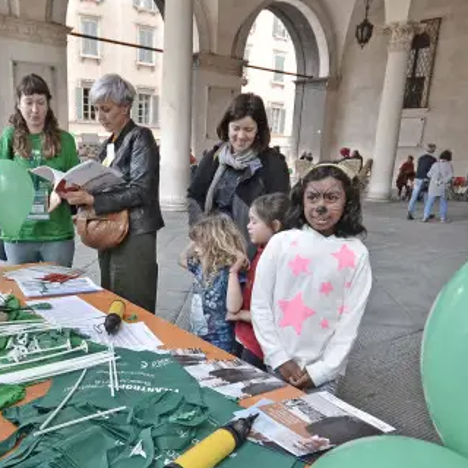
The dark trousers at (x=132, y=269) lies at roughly 10.1 ft from the camera.
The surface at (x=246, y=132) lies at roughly 9.5 ft from the camera.
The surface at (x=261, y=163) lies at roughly 9.8 ft from the camera.
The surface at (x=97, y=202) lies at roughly 9.3 ft from the camera.
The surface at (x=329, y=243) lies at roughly 7.3 ft from the camera.
